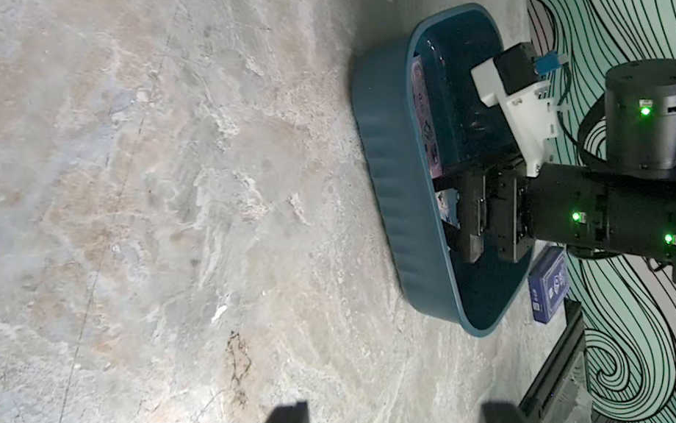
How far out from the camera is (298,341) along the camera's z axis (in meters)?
0.351

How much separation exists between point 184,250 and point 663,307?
701mm

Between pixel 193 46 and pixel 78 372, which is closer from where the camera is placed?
pixel 78 372

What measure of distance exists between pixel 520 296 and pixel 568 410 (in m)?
0.221

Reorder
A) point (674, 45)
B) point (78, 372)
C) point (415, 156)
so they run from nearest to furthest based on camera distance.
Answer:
point (78, 372)
point (415, 156)
point (674, 45)

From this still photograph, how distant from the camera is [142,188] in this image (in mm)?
269

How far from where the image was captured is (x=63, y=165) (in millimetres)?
243

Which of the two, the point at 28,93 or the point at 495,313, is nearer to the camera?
the point at 28,93

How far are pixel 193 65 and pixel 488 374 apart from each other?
434 mm

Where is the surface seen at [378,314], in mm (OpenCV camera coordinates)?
(34, 75, 409)

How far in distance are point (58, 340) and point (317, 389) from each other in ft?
0.569

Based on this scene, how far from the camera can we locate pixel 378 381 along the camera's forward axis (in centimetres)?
41.4

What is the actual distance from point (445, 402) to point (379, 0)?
35.2 centimetres

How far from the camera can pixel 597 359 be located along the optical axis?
789 millimetres

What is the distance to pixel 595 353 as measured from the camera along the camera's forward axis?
0.787 m

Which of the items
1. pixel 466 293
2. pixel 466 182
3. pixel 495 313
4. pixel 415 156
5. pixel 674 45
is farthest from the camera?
pixel 674 45

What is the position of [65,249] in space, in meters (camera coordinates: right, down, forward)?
(-0.123, 0.014, 0.246)

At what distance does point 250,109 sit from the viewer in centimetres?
31.3

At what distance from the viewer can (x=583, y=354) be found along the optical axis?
0.767 metres

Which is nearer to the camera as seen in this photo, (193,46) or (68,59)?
(68,59)

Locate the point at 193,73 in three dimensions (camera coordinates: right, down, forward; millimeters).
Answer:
(-81, -74, 285)

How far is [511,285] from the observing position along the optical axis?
0.452 metres

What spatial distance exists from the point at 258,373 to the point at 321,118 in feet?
0.530
